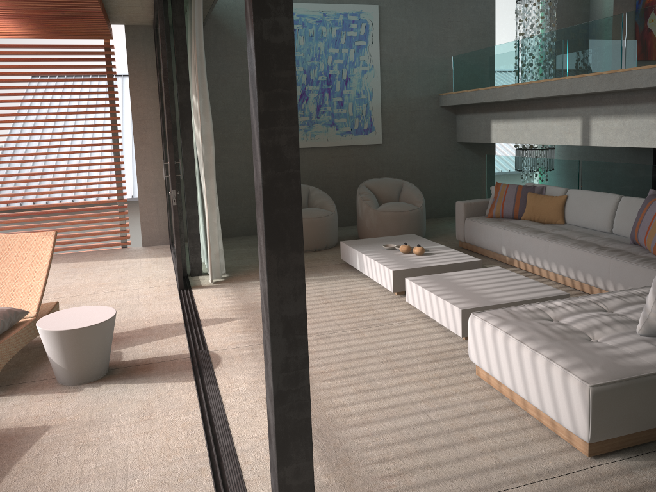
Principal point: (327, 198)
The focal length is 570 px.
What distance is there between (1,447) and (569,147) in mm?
8498

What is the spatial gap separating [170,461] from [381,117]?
21.7 feet

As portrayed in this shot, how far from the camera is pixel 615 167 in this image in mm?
6656

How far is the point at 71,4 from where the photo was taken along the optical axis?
17.6 ft

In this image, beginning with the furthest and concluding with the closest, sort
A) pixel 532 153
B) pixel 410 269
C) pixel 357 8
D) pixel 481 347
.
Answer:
pixel 532 153, pixel 357 8, pixel 410 269, pixel 481 347

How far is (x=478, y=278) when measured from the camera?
15.2 ft

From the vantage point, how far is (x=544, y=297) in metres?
4.08

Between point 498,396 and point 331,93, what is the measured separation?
587cm

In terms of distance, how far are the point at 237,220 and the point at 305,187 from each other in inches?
47.8

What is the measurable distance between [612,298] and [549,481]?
4.86ft

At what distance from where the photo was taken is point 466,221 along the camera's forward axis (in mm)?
6650

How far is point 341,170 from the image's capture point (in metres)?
8.53

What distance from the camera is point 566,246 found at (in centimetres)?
506

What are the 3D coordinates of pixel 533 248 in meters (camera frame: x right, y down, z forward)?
(1.99, 0.49, 5.48)

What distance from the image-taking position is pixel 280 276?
5.72 feet

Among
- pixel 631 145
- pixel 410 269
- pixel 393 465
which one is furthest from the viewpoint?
pixel 631 145

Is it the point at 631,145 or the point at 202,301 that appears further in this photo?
the point at 631,145

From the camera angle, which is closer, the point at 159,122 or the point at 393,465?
the point at 393,465

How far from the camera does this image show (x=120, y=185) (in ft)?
25.3

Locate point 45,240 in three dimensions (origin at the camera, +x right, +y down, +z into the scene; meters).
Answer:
(-2.17, 0.32, 4.35)

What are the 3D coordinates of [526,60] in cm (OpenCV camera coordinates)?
(250, -174, 713)

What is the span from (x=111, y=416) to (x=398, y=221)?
4.64m

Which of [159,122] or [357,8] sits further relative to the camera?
[357,8]
